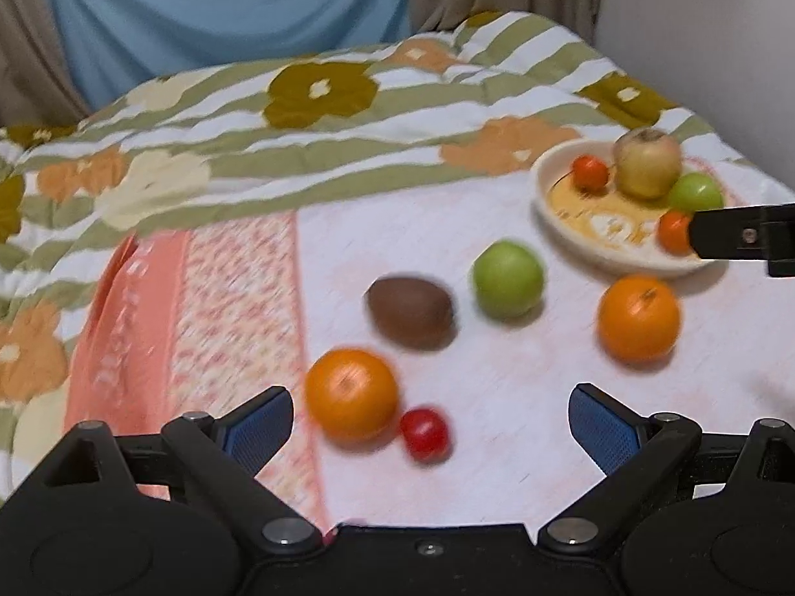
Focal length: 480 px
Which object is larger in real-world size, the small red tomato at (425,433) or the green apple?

the green apple

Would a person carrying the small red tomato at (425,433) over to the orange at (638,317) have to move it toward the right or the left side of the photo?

right

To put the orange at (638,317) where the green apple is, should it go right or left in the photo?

left

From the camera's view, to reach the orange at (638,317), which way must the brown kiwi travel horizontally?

right

